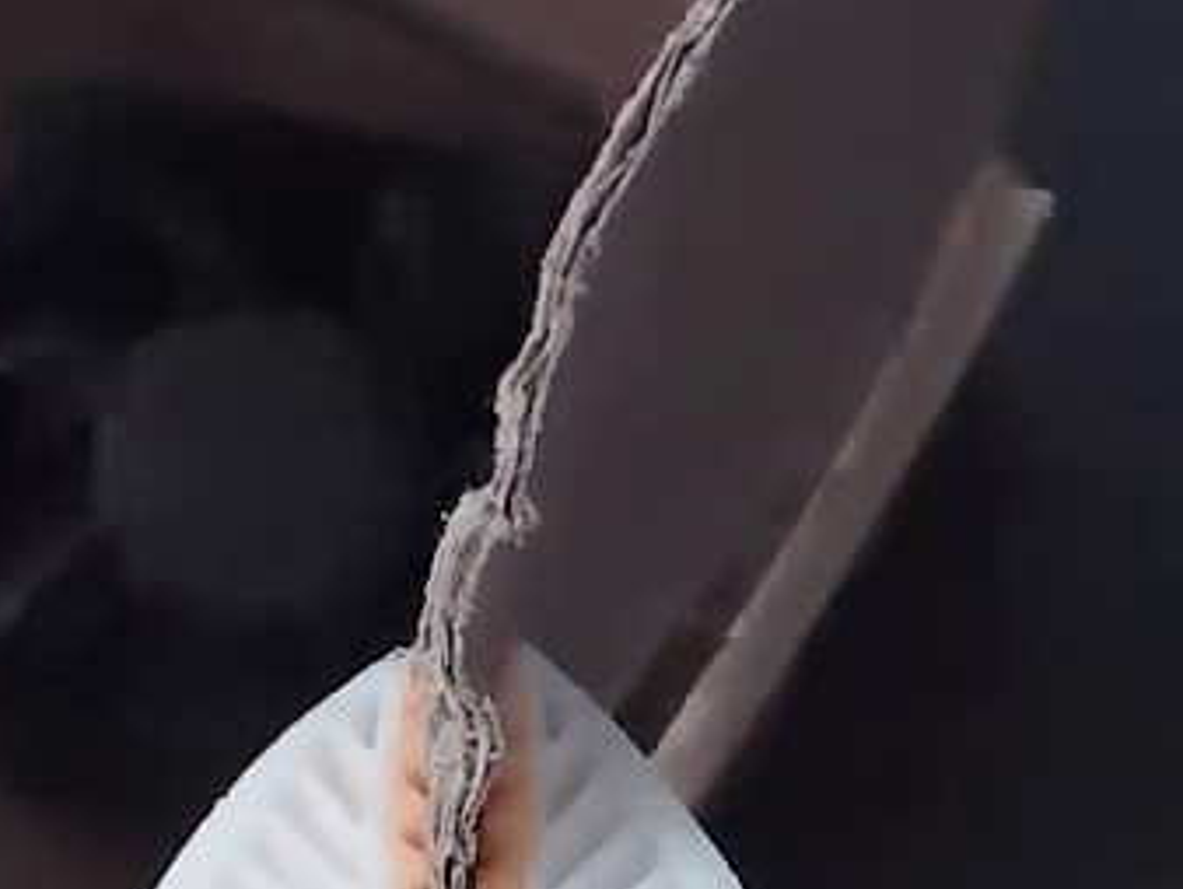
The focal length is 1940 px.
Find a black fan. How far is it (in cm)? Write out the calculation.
Location: (246, 320)
Endpoints: (120, 800), (297, 122)
Size in pixels = sqrt((297 - 120)**2 + (800 - 122)**2) = 701 px
True size ~ 9.8 cm
Distance from the camera = focal length * true size / size in pixels = 1940 * 9.8 / 701 = 27.1 cm
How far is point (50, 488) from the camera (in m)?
0.27
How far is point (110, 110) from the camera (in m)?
0.27
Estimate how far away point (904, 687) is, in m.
0.26
